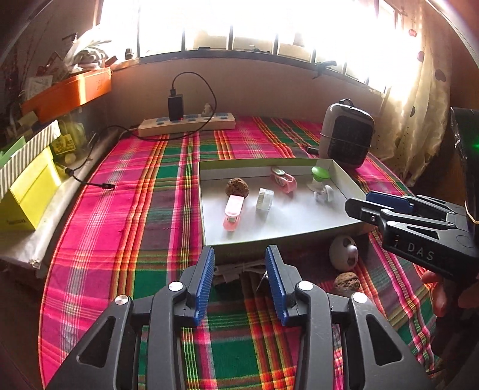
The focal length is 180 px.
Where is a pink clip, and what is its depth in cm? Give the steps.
Location: (285, 180)
Edges: (273, 166), (293, 190)
Apparent size = sqrt((293 - 273)^2 + (190 - 166)^2) = 31 px
True size: about 5.0 cm
Depth = focal length * true size / apparent size = 180 * 5.0 / 31 = 29.0 cm
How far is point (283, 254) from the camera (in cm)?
20.0
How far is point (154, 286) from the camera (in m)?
0.161
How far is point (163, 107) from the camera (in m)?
0.474
